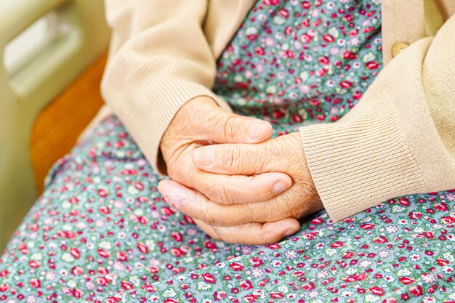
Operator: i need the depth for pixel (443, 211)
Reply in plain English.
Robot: Roughly 0.651 m from the viewpoint.
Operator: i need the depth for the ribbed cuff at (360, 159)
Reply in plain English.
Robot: Roughly 0.654 m from the viewpoint.
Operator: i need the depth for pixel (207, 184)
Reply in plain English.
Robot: Roughly 0.685 m from the viewpoint.
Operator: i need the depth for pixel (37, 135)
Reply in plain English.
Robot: Roughly 0.889 m from the viewpoint.
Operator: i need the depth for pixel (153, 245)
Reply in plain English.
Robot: Roughly 0.718 m from the viewpoint.
